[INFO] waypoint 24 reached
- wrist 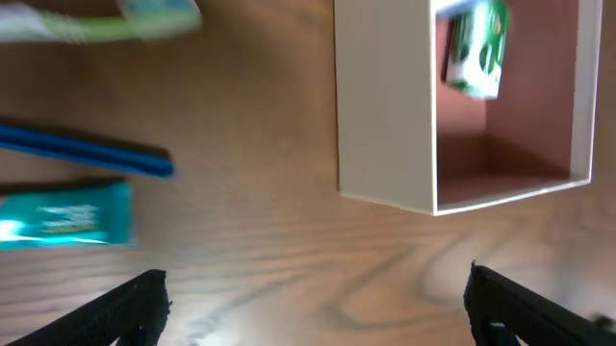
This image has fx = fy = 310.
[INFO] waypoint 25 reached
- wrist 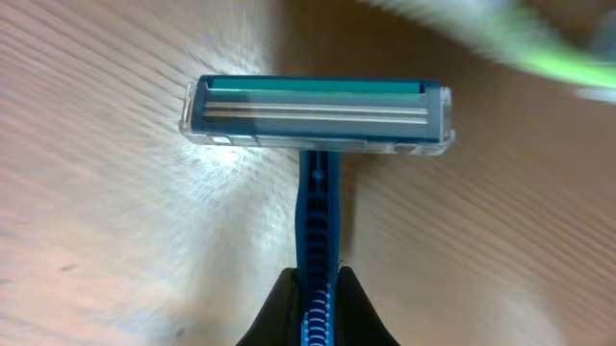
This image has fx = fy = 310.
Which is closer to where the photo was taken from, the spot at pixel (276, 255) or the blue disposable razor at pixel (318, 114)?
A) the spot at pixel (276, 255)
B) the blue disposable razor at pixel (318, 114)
B)
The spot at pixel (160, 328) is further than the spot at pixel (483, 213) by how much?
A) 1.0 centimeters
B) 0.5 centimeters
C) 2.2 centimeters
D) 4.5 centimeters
D)
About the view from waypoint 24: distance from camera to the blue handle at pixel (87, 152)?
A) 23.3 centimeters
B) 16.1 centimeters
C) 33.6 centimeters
B)
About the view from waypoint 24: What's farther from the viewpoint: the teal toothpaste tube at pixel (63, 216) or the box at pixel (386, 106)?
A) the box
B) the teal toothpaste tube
A)
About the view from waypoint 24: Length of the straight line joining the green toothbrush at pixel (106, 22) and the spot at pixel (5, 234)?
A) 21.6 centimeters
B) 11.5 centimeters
B)
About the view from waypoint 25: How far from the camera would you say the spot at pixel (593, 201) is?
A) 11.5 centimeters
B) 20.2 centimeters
A)
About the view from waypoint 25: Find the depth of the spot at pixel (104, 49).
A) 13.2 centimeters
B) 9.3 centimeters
B)
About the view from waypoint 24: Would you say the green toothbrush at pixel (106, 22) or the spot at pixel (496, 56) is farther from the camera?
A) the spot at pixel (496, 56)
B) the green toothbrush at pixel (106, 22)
A)
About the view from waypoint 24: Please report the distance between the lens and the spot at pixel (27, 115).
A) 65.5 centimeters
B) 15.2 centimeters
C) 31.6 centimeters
B)
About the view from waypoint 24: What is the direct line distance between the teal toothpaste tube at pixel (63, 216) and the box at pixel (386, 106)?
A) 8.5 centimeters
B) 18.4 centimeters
B)
